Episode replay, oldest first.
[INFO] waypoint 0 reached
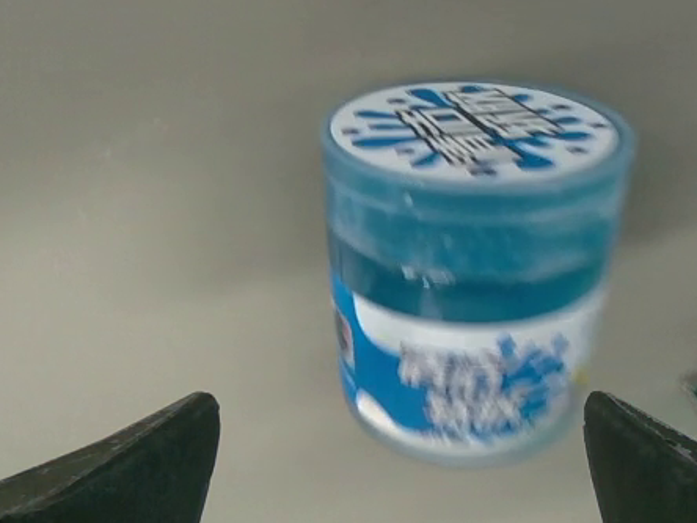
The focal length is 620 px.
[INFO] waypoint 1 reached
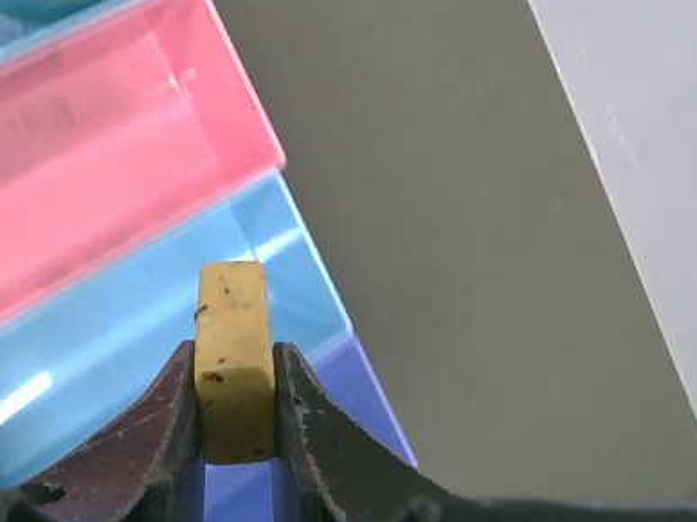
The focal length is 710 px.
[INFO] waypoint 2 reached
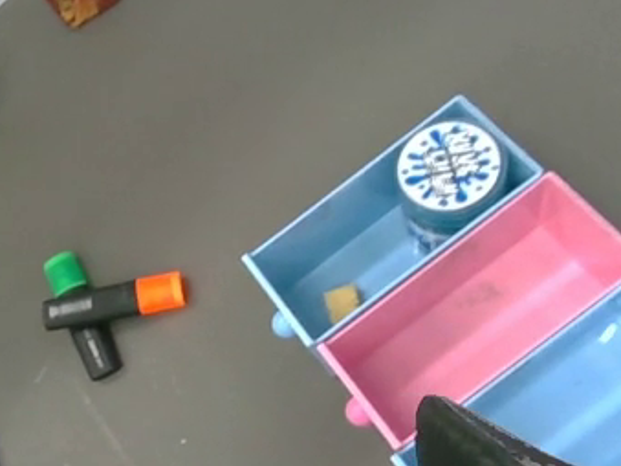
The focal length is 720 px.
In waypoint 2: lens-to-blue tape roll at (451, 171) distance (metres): 0.422
